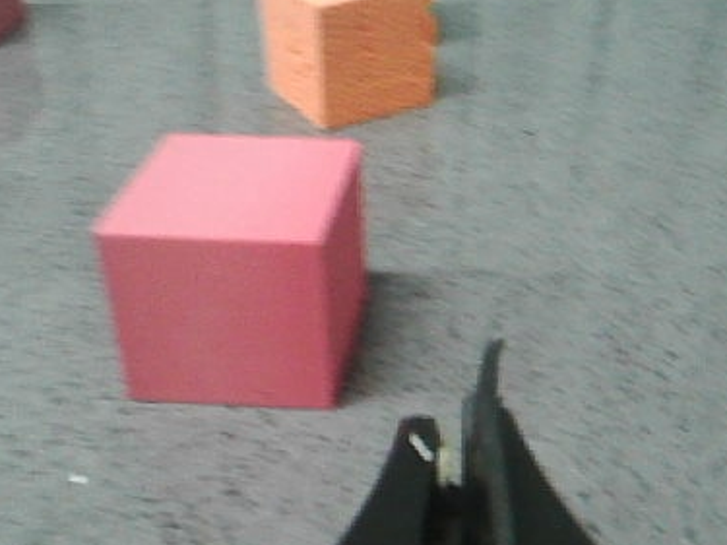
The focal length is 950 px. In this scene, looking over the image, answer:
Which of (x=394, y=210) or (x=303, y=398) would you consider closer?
(x=303, y=398)

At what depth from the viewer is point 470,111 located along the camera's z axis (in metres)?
0.451

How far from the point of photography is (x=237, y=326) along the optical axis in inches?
10.65

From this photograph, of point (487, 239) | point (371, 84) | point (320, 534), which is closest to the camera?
point (320, 534)

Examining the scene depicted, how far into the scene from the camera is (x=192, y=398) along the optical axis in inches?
11.37

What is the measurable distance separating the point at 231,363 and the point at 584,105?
24.8 cm

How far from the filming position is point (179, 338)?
0.907 feet

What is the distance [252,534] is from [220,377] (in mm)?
51

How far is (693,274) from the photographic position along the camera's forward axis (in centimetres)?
32.9

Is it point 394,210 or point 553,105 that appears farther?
point 553,105

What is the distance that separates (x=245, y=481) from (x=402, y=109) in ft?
0.786

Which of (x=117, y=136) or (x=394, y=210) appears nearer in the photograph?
(x=394, y=210)

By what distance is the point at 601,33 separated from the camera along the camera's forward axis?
529 millimetres

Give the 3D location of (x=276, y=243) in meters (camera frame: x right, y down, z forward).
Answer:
(-0.023, -0.008, 0.252)

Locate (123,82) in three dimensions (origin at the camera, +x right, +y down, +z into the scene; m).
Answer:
(-0.123, -0.098, 0.501)

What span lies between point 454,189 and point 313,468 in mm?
160

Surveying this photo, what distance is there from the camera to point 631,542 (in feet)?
0.775

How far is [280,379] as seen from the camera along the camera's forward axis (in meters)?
0.279

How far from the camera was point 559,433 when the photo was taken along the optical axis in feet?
0.883

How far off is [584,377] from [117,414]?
0.139 meters

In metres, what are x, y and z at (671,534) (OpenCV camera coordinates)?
(0.077, 0.065, 0.237)

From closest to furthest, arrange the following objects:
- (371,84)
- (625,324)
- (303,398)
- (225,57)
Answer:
(303,398) → (625,324) → (371,84) → (225,57)

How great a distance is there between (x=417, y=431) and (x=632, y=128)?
34.9 centimetres
